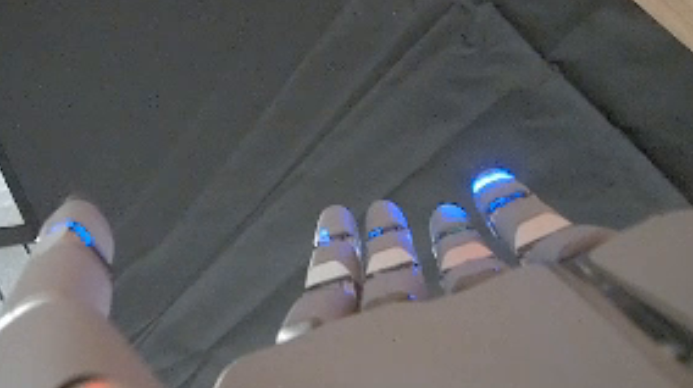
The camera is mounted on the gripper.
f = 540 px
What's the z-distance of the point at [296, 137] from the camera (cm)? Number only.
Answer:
71.8
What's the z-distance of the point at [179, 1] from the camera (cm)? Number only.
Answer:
77.8
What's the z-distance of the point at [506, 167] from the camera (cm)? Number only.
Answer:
63.5
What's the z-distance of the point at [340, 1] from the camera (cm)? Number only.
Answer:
68.3
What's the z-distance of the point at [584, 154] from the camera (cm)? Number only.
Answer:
60.8
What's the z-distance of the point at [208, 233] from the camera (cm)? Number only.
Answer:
77.3
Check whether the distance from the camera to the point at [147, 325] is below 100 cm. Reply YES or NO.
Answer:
YES
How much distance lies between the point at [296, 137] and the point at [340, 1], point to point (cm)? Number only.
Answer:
16.9
